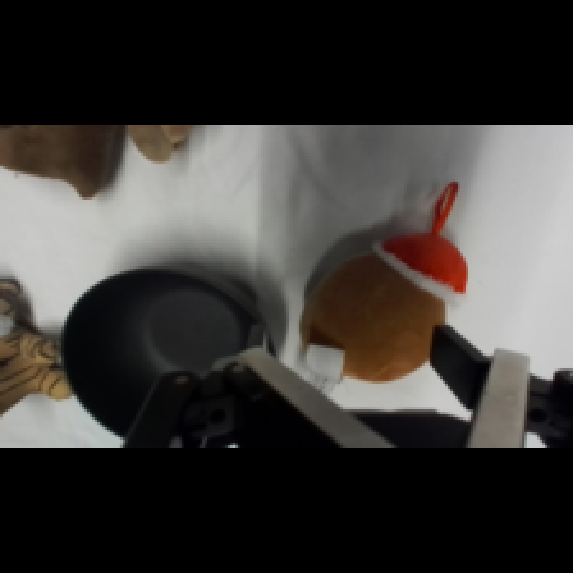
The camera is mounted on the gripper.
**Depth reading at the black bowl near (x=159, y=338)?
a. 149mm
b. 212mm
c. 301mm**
c

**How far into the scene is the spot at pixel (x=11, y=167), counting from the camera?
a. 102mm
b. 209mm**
b

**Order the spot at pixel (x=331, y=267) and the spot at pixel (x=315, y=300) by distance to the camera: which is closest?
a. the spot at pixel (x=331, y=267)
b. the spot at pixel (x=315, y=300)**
b

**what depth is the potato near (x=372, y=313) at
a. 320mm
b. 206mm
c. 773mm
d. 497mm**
b

